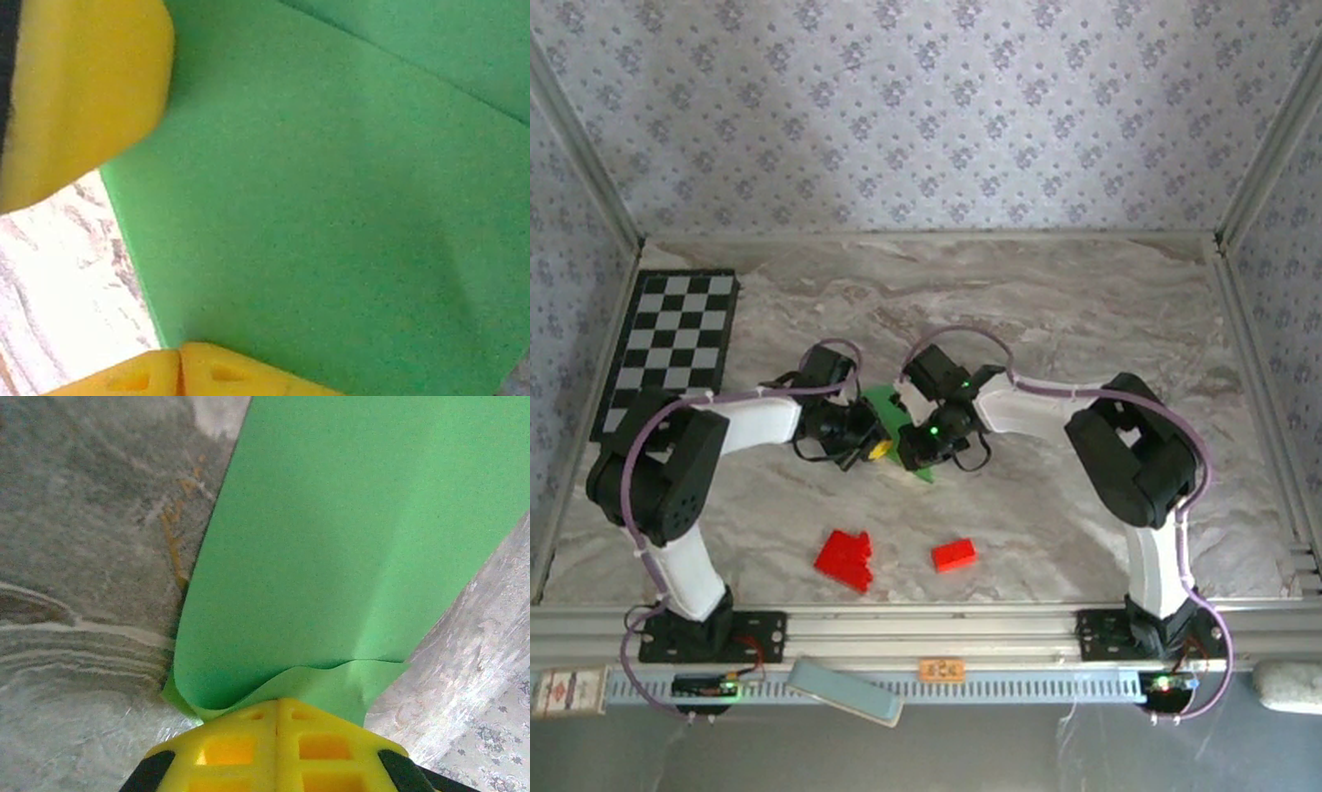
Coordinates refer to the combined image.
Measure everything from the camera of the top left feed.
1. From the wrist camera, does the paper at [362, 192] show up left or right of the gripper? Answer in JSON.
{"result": "right"}
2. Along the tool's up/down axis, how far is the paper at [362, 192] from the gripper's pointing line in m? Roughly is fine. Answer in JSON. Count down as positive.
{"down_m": -0.03}
